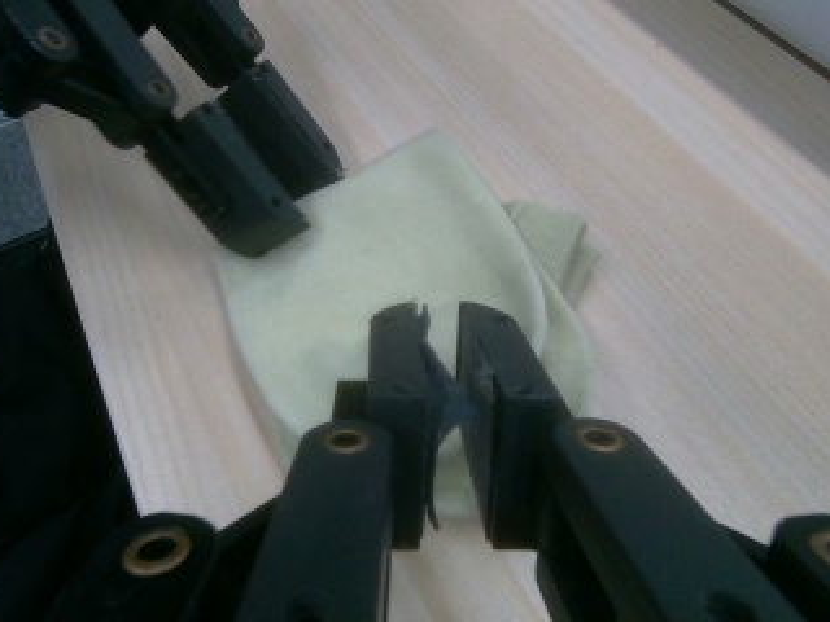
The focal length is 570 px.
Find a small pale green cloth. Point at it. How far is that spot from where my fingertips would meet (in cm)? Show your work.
Where the fingertips would meet: at (430, 343), depth ~ 11.2 cm
Small pale green cloth: at (411, 239), depth ~ 15.3 cm
Ahead = object depth - fingertip depth = 15.3 - 11.2 = 4.1 cm
Right of the fingertips ~ -0.2 cm
Down from the fingertips ~ -2.6 cm
Distance = sqrt(ahead**2 + right**2 + down**2) = sqrt(4.1**2 + (-0.2)**2 + (-2.6)**2) = 4.9 cm
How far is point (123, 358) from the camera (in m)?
0.160
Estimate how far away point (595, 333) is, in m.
0.153
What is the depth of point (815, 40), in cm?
18.4
